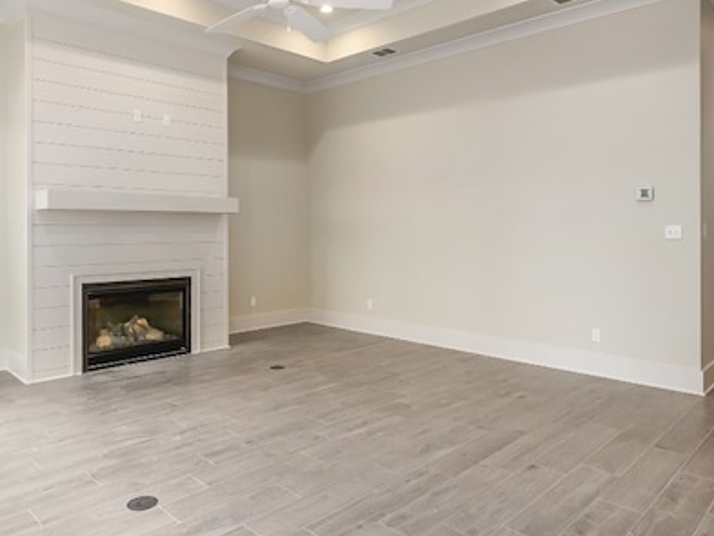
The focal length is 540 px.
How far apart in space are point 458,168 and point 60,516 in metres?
4.69

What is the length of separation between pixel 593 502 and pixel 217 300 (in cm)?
405

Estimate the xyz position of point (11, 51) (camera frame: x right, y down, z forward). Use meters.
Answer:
(-3.07, -1.92, 4.48)

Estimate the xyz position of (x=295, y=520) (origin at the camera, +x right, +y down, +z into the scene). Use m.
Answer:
(-0.28, 1.11, 2.47)

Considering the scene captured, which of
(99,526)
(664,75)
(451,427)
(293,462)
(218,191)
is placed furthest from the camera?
(218,191)

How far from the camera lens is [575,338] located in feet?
16.7

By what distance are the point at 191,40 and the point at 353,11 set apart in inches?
68.7

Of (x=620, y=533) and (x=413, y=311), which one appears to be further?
(x=413, y=311)

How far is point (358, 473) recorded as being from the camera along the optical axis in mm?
2955

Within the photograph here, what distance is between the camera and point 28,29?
4.17 m

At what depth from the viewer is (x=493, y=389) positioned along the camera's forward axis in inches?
177

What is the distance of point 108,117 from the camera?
473cm

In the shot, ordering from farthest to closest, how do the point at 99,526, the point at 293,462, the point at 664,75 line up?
the point at 664,75
the point at 293,462
the point at 99,526

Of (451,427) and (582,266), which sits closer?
(451,427)

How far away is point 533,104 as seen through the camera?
5.20m

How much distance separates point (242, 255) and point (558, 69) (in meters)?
4.00

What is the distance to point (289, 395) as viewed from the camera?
13.9ft

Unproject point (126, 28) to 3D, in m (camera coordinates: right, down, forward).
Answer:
(-2.14, -2.23, 4.75)

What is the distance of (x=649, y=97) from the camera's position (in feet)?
14.8

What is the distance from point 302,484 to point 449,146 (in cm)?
409

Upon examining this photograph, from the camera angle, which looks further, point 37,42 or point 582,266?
point 582,266

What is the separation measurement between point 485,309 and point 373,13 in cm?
331

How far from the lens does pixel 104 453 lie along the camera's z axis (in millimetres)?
3086
